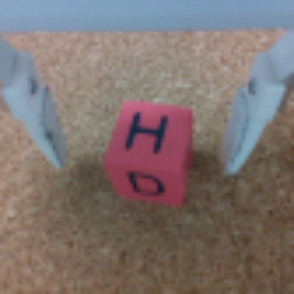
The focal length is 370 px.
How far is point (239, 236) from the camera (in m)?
0.178
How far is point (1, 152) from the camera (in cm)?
22.1
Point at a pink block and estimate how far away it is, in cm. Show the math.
Position in the image: (148, 155)
Endpoints: (111, 145), (190, 158)
Span in the image = sqrt((190 - 111)^2 + (158 - 145)^2) = 80 px
True span ≈ 3.5 cm
Depth = focal length * true span / span in the image = 370 * 3.5 / 80 = 16.2 cm
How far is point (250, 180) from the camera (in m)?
0.193
